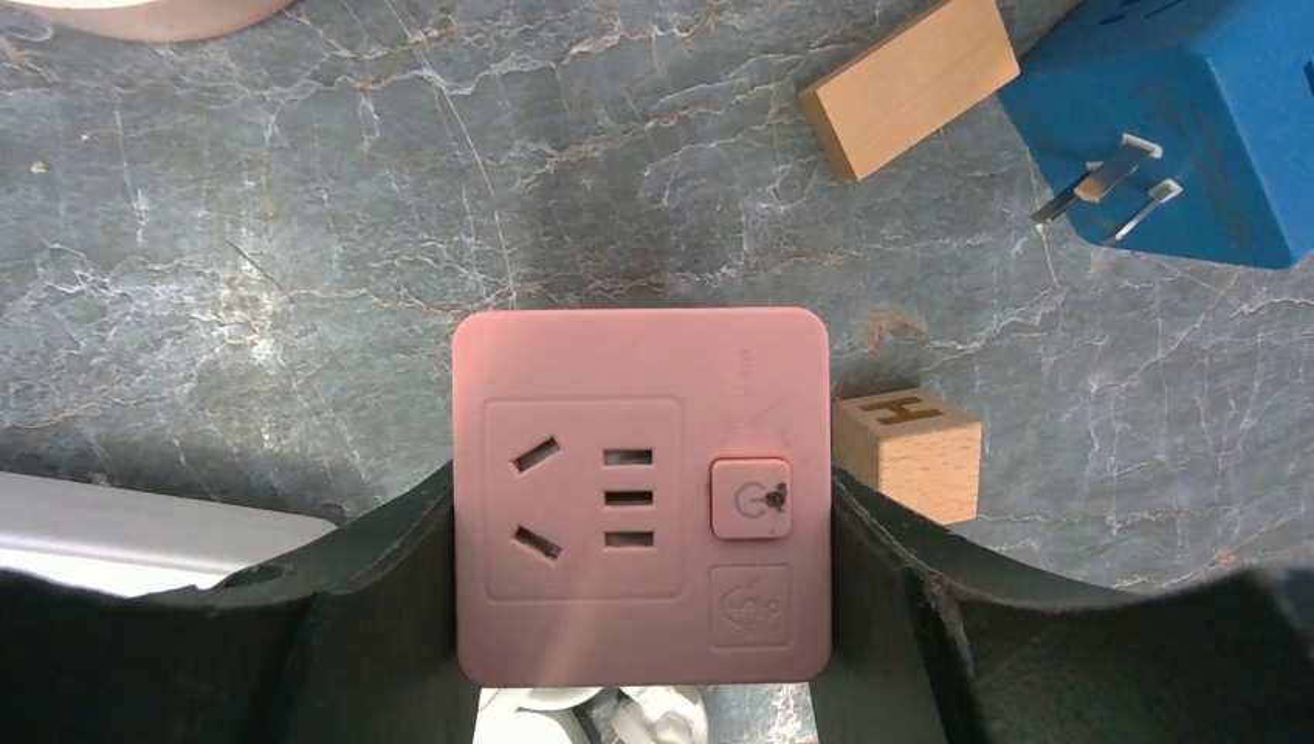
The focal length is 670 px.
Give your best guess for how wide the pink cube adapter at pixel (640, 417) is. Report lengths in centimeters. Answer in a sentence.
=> A gripper closing on the pink cube adapter at pixel (640, 417) needs an opening of about 5.8 cm.
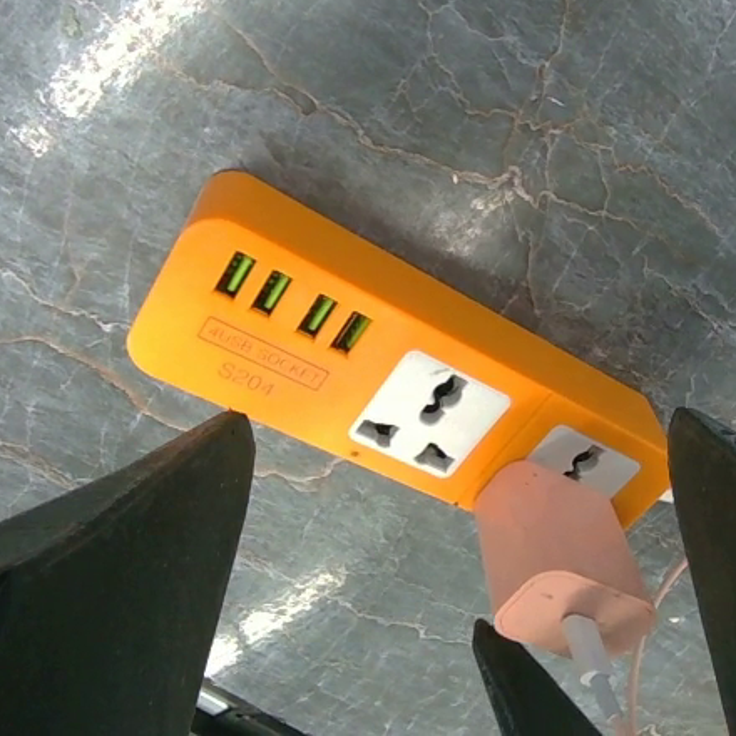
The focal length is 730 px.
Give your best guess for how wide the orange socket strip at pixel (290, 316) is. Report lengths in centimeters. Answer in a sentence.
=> A gripper closing on the orange socket strip at pixel (290, 316) needs an opening of about 5.6 cm.
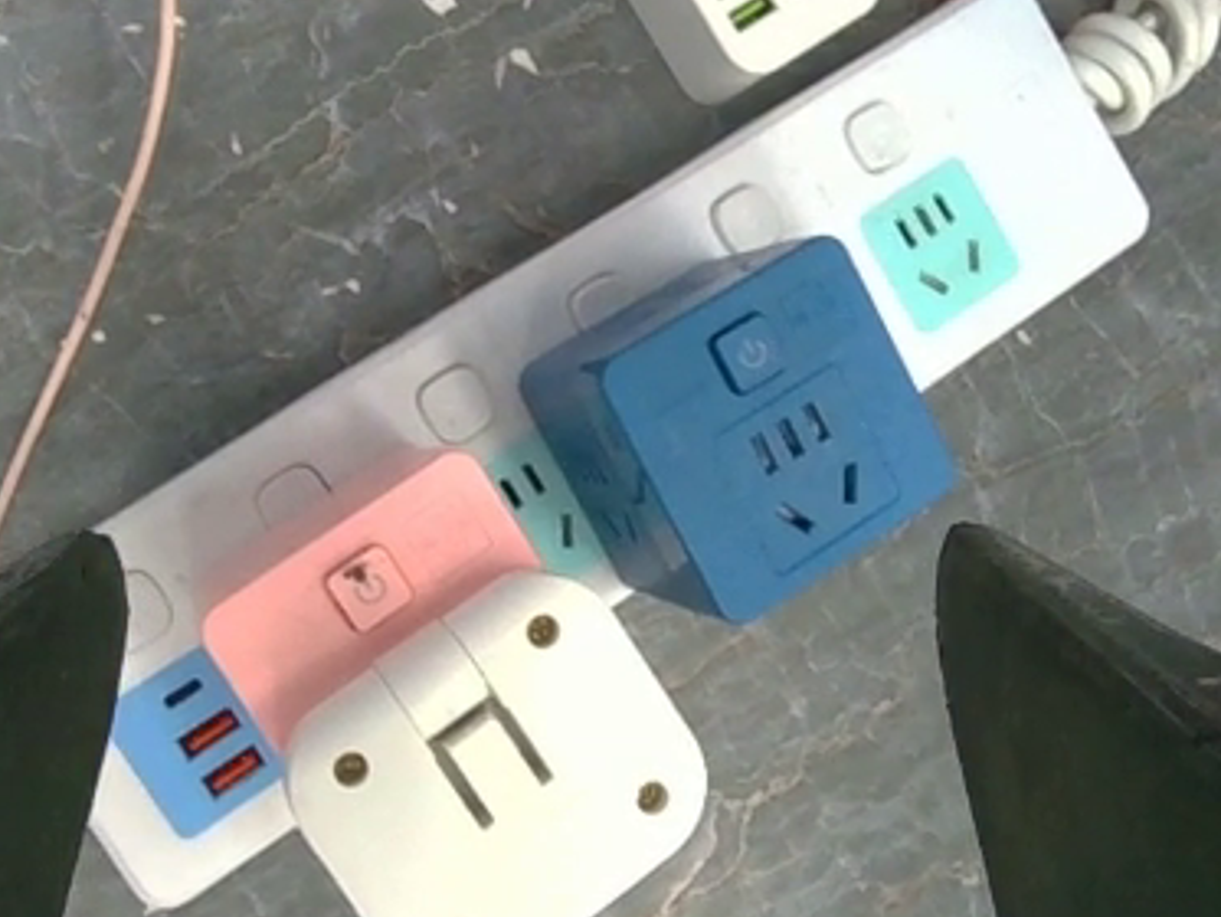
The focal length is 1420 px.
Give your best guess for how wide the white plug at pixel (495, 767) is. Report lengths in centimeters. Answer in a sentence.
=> A gripper closing on the white plug at pixel (495, 767) needs an opening of about 6.4 cm.
